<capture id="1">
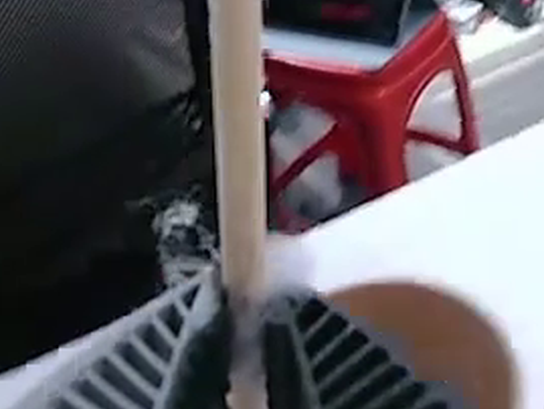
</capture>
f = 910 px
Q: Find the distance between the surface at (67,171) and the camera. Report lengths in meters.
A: In camera coordinates, the surface at (67,171) has a depth of 0.816 meters.
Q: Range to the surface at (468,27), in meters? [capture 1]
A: From where the picture was taken, the surface at (468,27) is about 2.172 meters away.
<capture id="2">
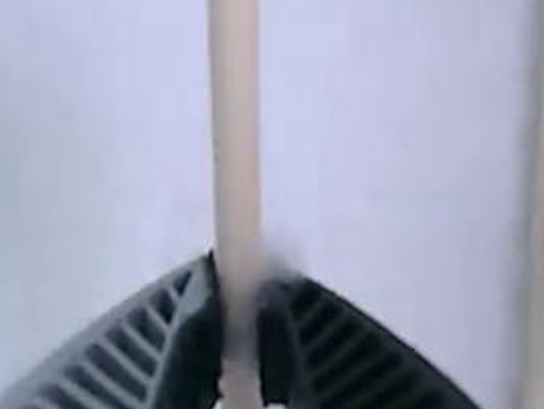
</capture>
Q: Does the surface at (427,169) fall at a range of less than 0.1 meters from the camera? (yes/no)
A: No
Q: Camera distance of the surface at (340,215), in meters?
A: In camera coordinates, the surface at (340,215) has a depth of 0.204 meters.
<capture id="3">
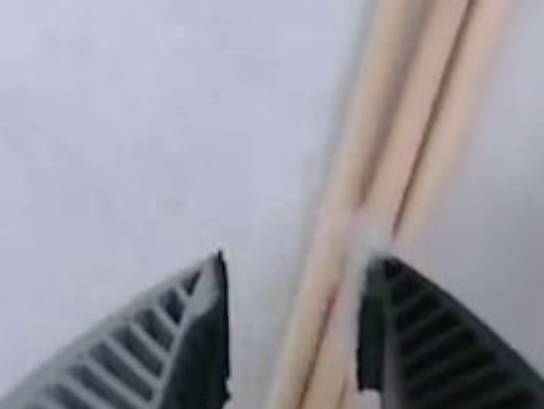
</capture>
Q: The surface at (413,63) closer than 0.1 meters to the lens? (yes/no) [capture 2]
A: No
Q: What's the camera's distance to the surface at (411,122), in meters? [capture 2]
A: As far as I can tell, the surface at (411,122) is 0.201 meters from the camera.
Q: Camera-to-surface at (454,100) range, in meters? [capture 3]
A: The camera depth at the surface at (454,100) is 0.154 meters.
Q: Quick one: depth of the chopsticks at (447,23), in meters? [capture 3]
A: As far as I can tell, the chopsticks at (447,23) are 0.152 meters from the camera.
